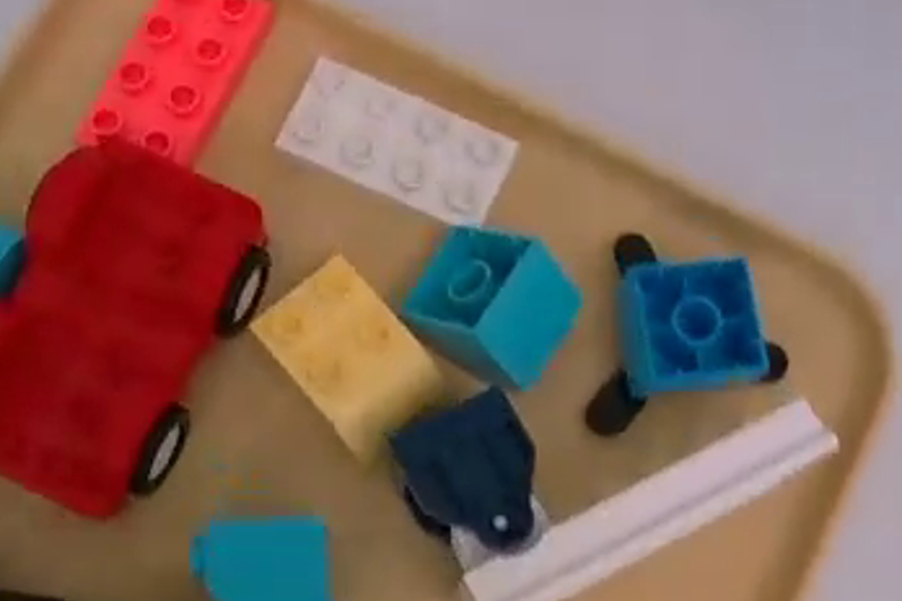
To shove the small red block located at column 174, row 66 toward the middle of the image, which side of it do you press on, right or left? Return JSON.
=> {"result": "left"}
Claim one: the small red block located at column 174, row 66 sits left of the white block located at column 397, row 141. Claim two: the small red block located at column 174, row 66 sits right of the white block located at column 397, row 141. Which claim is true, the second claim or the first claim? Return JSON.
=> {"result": "the first claim"}
